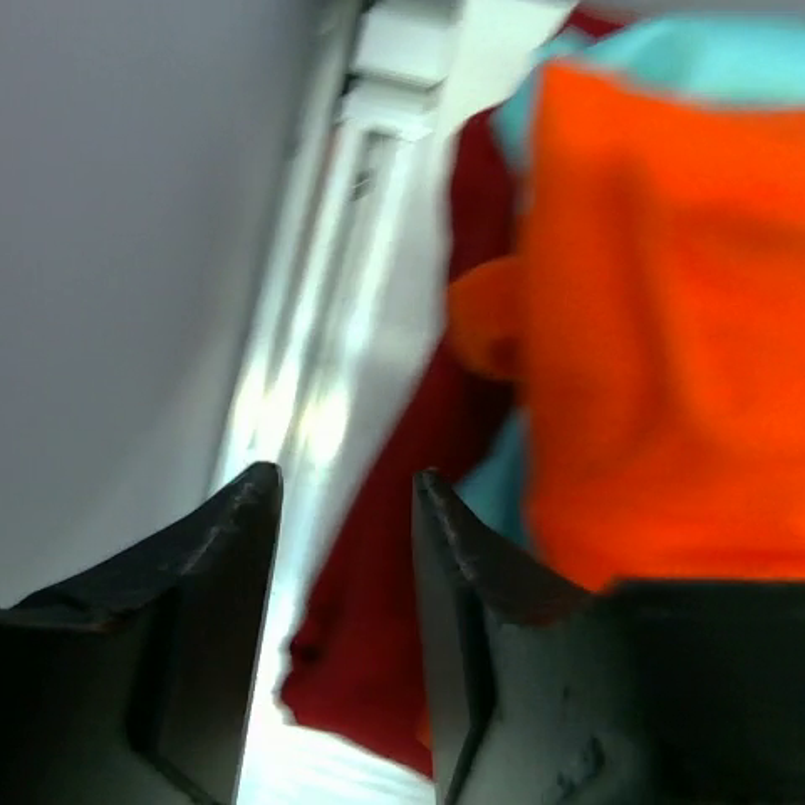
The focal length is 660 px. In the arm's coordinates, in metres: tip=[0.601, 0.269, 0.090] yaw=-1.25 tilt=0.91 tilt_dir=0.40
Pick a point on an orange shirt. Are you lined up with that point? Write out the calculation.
Orange shirt: pixel (705, 321)
Spot straight below the gripper: (361, 471)
Gap right in the picture ≈ 0.067 m
Gap up in the picture ≈ 0.030 m
Picture right, in the arm's axes = (cos(yaw), sin(yaw)) = (cos(-1.25), sin(-1.25)) = (0.315, -0.949)
Picture up, in the arm's axes = (-sin(yaw), cos(yaw)) = (0.949, 0.315)
Move = gap right × picture right + gap up × picture up = 0.067 × (0.315, -0.949) + 0.030 × (0.949, 0.315) = (0.050, -0.054) m
New position = tip + move = (0.601, 0.269) + (0.050, -0.054) = (0.651, 0.215) m
Distance to move = √(0.050² + (-0.054)²) = 0.074 m
Lined up (within 0.02 m)? 0.074 ≥ 0.02, so no
